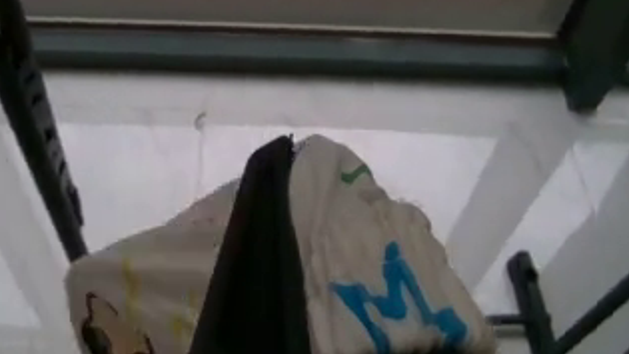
Measured from the camera, point (474, 263) is 1.27 metres away.
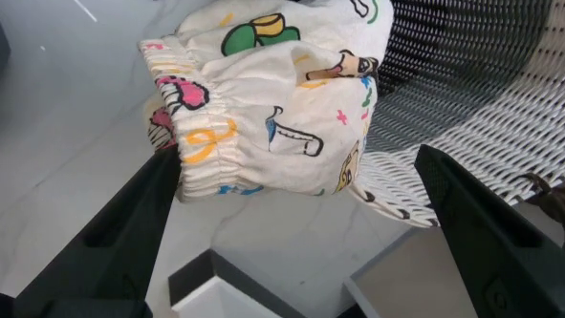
Measured from the camera, point (308, 62) is 0.15 metres away.
